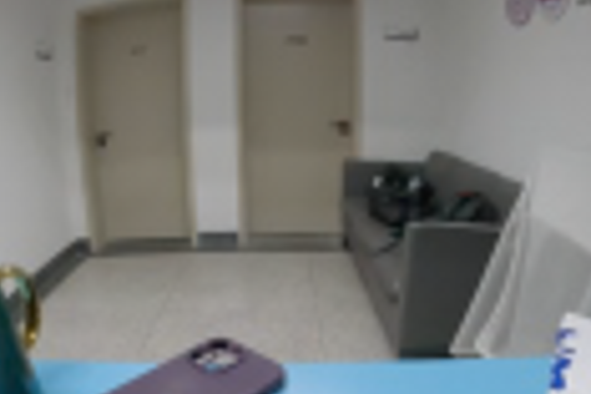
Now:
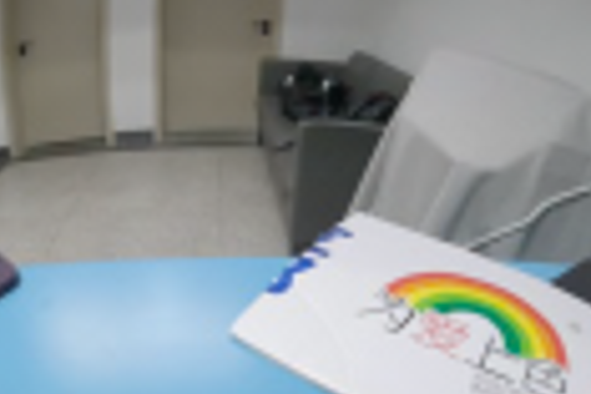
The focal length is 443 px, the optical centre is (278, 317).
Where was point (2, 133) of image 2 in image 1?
[83, 226]
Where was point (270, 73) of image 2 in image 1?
[353, 175]
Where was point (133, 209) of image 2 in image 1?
[227, 311]
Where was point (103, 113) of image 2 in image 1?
[187, 213]
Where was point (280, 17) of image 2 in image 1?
[358, 117]
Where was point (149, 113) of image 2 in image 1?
[234, 215]
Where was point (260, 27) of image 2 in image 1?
[338, 128]
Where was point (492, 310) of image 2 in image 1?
out of view
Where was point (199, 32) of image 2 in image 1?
[280, 133]
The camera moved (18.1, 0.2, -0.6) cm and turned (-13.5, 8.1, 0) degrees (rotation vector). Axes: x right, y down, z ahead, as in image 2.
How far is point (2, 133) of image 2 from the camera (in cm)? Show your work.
Same point in image 1: (83, 226)
Lens distortion: too large to triangulate
Depth ≈ 284.0 cm
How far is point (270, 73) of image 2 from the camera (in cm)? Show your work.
Same point in image 1: (353, 175)
Lens distortion: too large to triangulate
Depth ≈ 280.3 cm
